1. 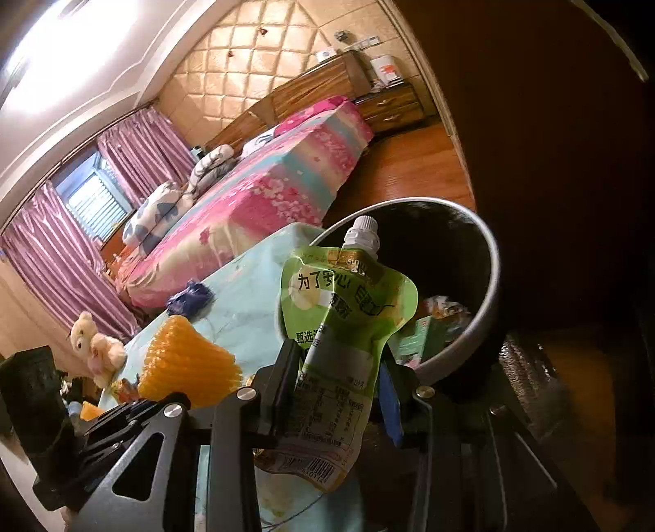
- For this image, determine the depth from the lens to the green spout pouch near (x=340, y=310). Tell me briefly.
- Roughly 4.1 inches from the viewpoint.
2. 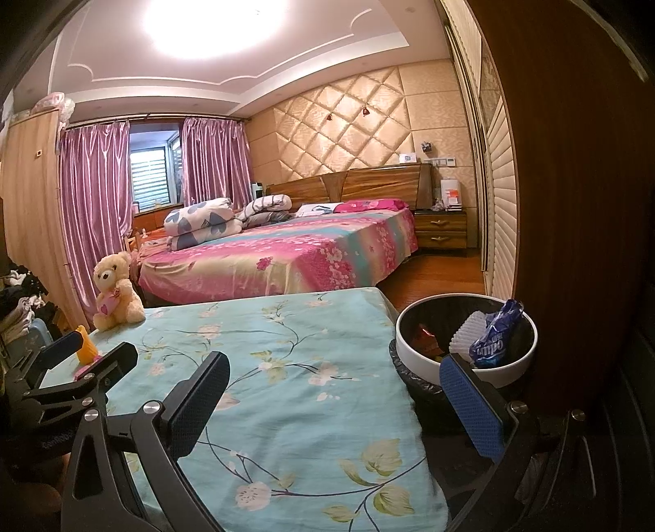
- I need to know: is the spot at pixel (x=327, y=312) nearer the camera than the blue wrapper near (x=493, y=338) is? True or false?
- False.
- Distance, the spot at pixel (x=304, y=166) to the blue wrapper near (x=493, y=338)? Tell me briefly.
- Estimated: 114.3 inches.
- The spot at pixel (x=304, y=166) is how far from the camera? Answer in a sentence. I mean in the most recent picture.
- That's 107.6 inches.
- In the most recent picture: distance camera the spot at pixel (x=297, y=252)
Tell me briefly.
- 34.4 inches from the camera.
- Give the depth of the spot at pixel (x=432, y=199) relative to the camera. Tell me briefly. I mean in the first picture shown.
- About 8.2 inches.
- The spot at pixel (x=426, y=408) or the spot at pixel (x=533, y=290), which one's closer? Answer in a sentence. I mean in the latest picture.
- The spot at pixel (x=426, y=408) is closer.
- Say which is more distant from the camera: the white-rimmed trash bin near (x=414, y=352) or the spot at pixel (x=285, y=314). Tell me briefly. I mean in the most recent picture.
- Probably the spot at pixel (x=285, y=314).
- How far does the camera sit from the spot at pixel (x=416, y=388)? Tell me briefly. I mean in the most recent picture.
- Roughly 9.6 inches from the viewpoint.
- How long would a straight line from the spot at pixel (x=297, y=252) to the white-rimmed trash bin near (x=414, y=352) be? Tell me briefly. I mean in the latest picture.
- Close to 26.7 inches.
